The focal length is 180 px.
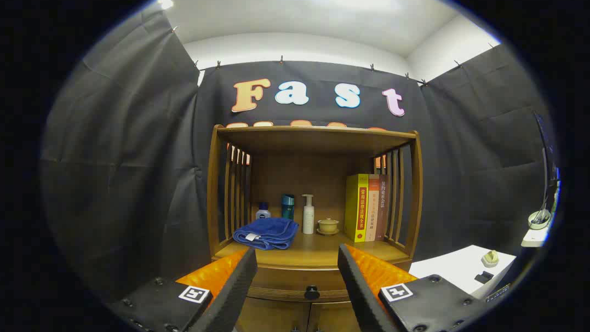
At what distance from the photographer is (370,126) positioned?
1.590 meters

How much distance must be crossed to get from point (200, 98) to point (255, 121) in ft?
2.041

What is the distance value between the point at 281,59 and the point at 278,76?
0.344 meters

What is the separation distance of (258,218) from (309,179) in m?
0.311

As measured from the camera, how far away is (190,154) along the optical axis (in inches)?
45.78

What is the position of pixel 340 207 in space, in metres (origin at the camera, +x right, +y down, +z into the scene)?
(0.212, 0.222, 0.796)

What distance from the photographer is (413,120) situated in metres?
1.627

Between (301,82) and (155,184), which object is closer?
(155,184)

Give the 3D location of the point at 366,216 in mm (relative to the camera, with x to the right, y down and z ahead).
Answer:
(266, 210, 604)

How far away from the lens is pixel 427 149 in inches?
60.89

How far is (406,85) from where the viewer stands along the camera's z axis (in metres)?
1.727

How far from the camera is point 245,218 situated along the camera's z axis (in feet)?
2.417

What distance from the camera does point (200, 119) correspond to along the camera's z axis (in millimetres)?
1337

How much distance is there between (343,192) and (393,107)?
1.472 m

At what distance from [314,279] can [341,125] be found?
1.466 metres

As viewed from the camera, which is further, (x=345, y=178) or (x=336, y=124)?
(x=336, y=124)

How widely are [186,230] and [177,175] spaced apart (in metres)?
0.438

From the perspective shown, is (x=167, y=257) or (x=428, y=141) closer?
(x=167, y=257)

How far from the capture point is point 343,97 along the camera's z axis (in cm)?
163.8

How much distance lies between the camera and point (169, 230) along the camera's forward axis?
34.86 inches

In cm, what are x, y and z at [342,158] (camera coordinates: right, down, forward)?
(22.8, -4.6, 84.3)
